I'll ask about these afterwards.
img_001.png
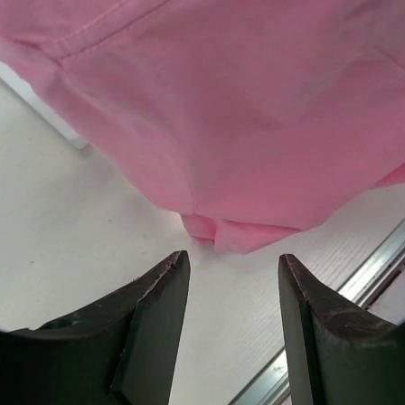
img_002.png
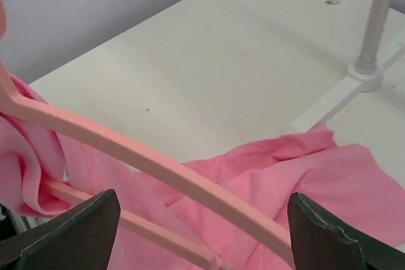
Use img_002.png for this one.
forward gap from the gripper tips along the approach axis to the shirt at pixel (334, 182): 0.206 m.
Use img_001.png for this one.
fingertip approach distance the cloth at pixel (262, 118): 0.086 m.
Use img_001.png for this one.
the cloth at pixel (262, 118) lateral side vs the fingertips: Right.
